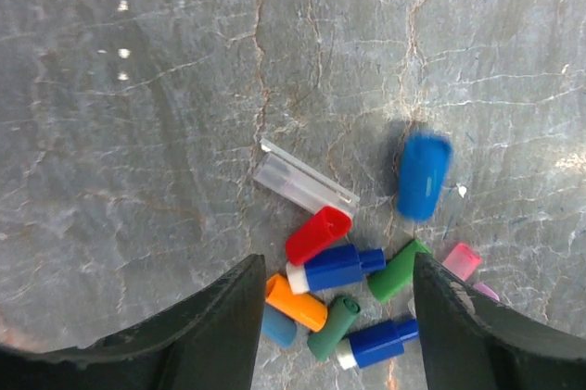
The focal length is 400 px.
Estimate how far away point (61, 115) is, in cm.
13.1
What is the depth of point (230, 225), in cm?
15.9
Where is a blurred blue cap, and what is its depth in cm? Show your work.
Position in the image: (425, 175)
Edges: (409, 219), (432, 133)
Size in pixels = √((432 - 409)² + (219 - 133)²) = 89 px
Actual size ≈ 3.4 cm
Depth = focal length · actual size / size in pixels = 400 · 3.4 / 89 = 15.3 cm
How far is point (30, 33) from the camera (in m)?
0.12
